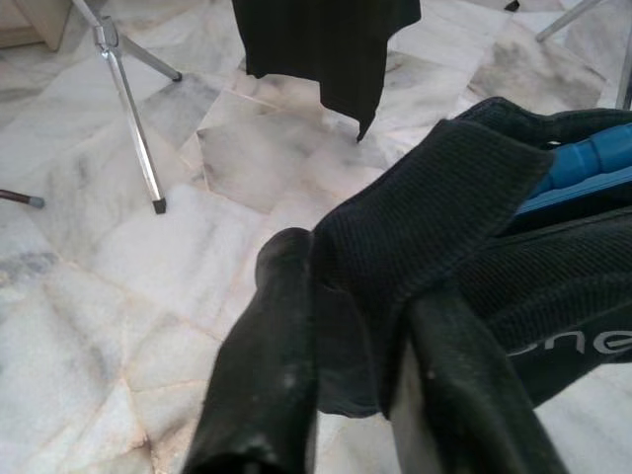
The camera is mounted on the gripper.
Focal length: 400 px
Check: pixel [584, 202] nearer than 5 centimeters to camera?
no
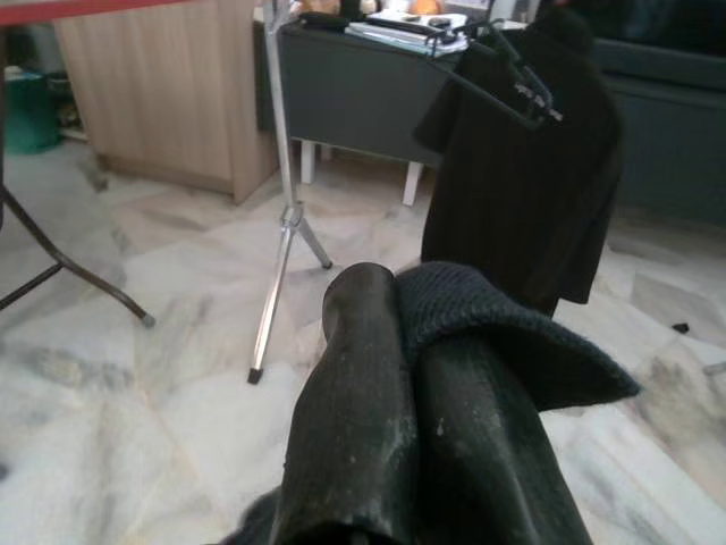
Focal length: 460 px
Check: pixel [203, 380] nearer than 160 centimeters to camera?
yes
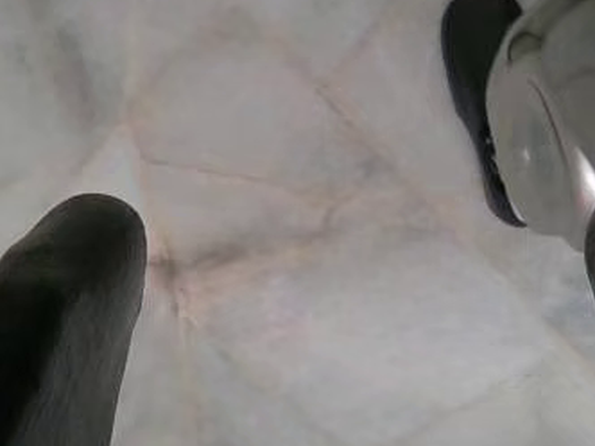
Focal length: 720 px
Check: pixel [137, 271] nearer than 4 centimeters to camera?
no
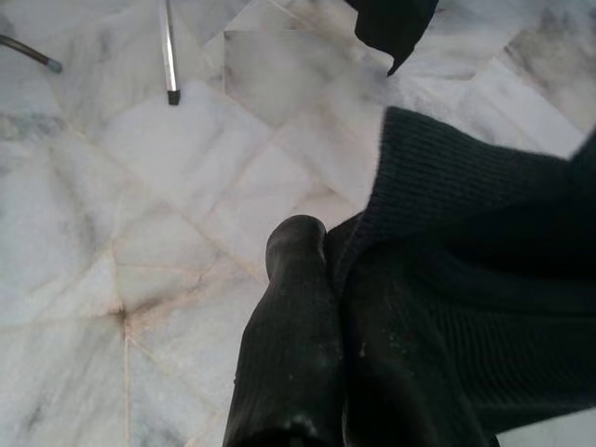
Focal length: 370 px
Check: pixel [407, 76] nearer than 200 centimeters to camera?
yes
